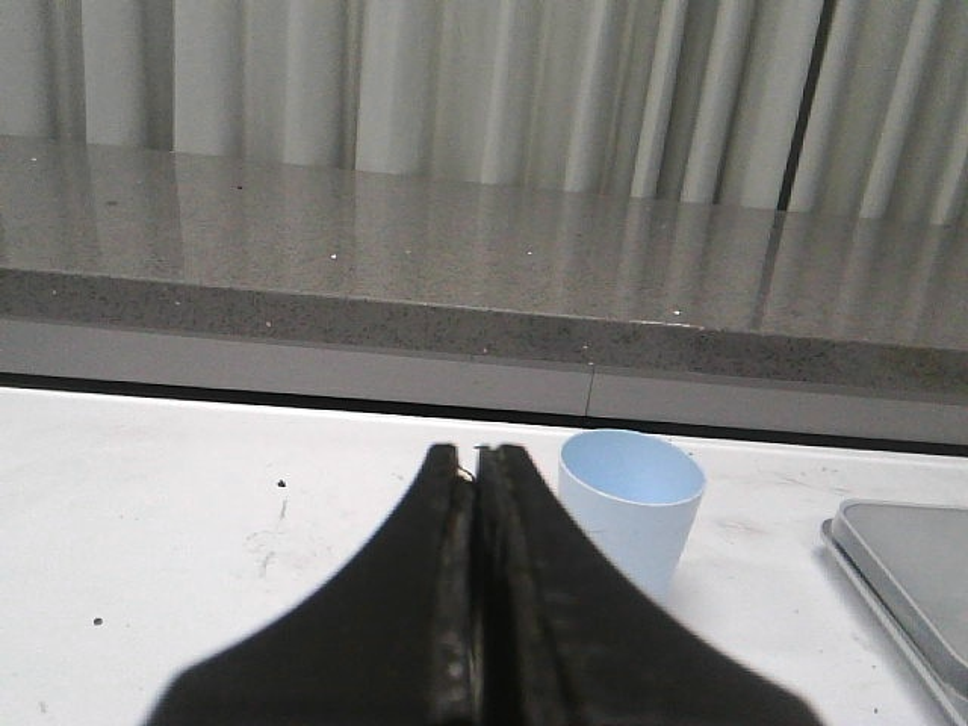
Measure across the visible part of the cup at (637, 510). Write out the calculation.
Actual size: about 6.9 cm
Edge pixels: (558, 482), (690, 530)
Size in the image = sqrt((690 - 558)^2 + (530 - 482)^2) = 140 px
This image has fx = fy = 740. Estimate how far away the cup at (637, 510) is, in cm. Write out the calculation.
Depth = focal length * actual size / size in the image = 740 * 6.9 / 140 = 36.5 cm
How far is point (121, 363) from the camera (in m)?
0.586
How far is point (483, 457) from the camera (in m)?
0.124
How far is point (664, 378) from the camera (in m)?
0.594
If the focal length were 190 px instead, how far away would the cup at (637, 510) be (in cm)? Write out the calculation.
Depth = focal length * actual size / size in the image = 190 * 6.9 / 140 = 9.4 cm
